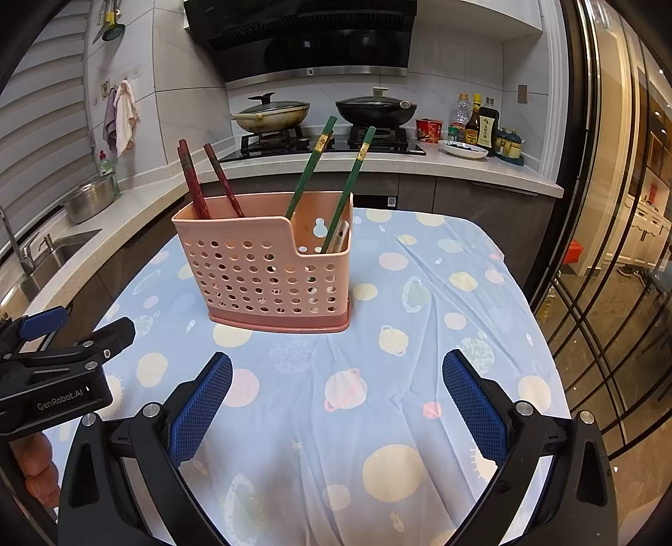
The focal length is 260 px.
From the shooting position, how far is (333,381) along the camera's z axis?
0.250m

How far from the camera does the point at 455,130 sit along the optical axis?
956 mm

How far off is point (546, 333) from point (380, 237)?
3.570 ft

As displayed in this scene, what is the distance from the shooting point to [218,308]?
0.993ft

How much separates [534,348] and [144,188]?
1.187 metres

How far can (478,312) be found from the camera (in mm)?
314

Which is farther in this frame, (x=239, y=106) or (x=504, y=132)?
(x=239, y=106)

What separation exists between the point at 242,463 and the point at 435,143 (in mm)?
1268

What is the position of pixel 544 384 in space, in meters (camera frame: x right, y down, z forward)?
(0.245, 0.121, 0.217)

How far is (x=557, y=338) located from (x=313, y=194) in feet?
3.781

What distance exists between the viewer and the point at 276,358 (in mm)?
272

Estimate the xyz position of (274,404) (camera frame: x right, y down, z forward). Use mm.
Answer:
(-61, 119, 230)

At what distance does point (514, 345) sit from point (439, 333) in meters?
0.106

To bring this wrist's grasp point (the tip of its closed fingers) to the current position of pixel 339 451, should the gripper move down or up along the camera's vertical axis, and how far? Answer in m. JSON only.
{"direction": "down", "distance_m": 0.111}

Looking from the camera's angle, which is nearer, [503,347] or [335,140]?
[503,347]

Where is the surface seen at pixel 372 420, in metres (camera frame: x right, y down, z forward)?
(0.032, 0.128, 0.216)

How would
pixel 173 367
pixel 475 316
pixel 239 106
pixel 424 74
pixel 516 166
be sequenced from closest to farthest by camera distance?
pixel 173 367
pixel 475 316
pixel 516 166
pixel 424 74
pixel 239 106

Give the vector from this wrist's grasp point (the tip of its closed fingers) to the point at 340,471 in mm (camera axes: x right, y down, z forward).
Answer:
(1, 124, 50)

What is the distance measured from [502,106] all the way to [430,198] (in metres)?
0.880

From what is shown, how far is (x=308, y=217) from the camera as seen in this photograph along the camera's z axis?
0.913ft

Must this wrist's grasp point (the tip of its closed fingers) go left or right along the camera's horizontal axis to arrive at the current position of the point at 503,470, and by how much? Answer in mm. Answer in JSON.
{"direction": "right", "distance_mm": 37}

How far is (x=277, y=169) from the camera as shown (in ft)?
2.471

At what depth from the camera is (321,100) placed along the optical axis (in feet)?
3.495

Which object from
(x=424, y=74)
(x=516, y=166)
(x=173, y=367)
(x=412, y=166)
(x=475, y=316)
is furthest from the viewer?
(x=424, y=74)

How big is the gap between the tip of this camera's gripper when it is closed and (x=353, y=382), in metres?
0.137

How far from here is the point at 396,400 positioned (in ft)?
0.756

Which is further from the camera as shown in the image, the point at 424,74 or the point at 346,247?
the point at 424,74
